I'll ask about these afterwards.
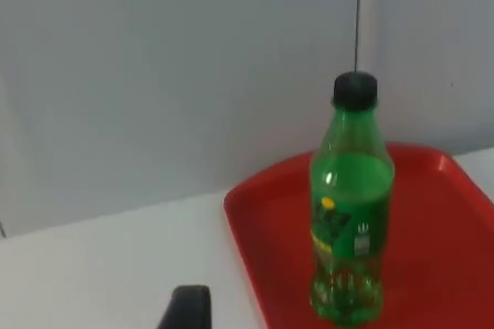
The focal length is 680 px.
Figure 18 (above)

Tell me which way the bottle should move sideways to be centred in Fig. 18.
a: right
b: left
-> b
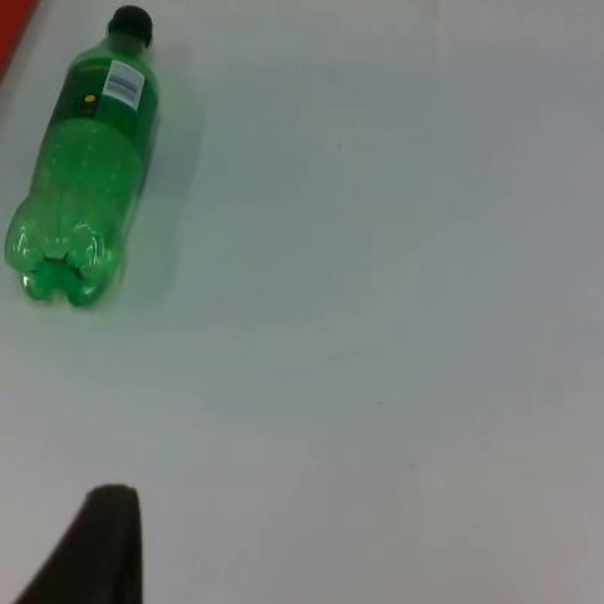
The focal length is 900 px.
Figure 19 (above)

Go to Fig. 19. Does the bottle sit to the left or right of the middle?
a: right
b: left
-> b
